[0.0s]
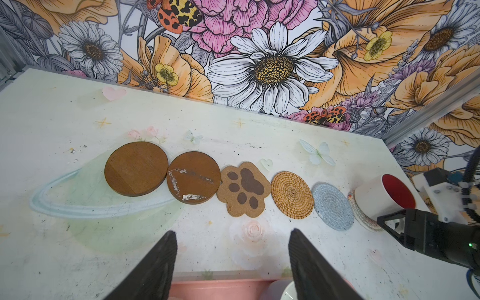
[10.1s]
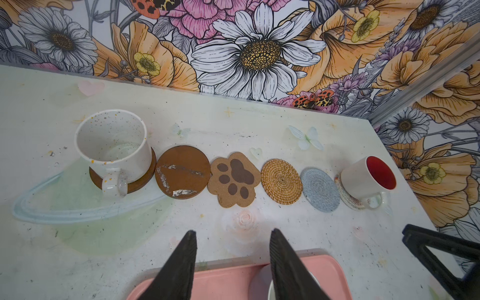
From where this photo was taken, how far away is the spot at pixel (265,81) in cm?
About 50.9 centimeters from the camera.
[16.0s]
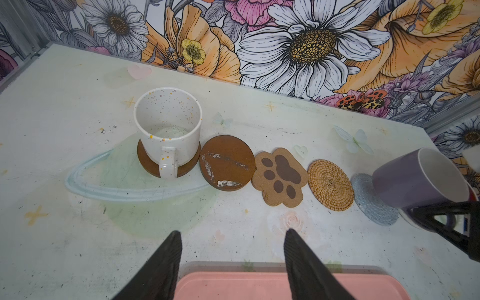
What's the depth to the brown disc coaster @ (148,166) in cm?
I'd estimate 28.2 centimeters.
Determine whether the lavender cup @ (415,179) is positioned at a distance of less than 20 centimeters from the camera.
Nope
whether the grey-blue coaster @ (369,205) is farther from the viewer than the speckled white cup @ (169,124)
Yep
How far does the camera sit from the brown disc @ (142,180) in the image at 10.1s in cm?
Roughly 31.3 centimeters.
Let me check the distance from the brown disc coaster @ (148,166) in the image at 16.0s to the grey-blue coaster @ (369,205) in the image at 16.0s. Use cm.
Estimated: 44.4 centimeters.
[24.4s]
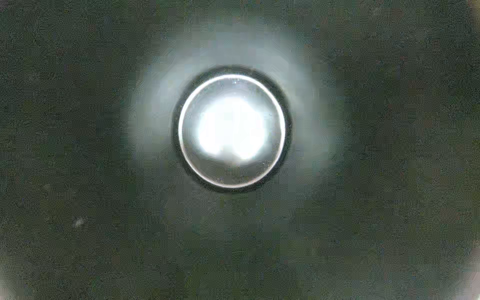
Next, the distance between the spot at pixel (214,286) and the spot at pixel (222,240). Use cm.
roughly 3.5 centimeters
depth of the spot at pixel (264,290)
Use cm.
It's roughly 6.8 centimeters from the lens.
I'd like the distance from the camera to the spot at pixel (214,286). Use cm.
5.9 centimeters or so.
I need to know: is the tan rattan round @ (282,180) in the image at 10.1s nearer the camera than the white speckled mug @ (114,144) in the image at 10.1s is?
Nope
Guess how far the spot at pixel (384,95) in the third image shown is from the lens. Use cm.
Its depth is about 51.8 centimeters.
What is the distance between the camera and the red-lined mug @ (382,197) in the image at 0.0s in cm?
Depth: 36.9 centimeters.
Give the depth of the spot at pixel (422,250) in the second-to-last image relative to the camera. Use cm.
That's 34.1 centimeters.
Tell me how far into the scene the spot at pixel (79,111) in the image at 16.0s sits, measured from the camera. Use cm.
Maybe 31.3 centimeters.
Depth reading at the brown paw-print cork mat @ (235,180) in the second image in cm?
It's about 37.3 centimeters away.
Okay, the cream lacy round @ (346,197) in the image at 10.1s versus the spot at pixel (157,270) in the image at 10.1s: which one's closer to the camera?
The spot at pixel (157,270) in the image at 10.1s sits closer.
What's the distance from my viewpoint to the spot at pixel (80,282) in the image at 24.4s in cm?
It's roughly 5.5 centimeters from the lens.
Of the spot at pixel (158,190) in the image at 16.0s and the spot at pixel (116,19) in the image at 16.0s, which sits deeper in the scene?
That's the spot at pixel (116,19) in the image at 16.0s.
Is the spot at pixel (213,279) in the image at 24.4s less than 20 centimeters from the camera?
Yep
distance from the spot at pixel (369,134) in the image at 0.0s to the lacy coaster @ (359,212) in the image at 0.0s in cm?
They're about 40.5 centimeters apart.
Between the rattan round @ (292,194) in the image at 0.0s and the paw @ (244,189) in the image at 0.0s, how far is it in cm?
The distance is about 11.9 centimeters.
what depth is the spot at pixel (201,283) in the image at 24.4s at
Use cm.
10.6 centimeters, roughly.
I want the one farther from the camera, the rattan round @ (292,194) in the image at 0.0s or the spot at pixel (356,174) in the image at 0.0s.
I'd go with the spot at pixel (356,174) in the image at 0.0s.
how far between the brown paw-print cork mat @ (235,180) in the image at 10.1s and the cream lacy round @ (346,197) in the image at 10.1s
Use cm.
29.9 centimeters or so.
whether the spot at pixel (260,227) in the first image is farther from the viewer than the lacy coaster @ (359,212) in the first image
Nope
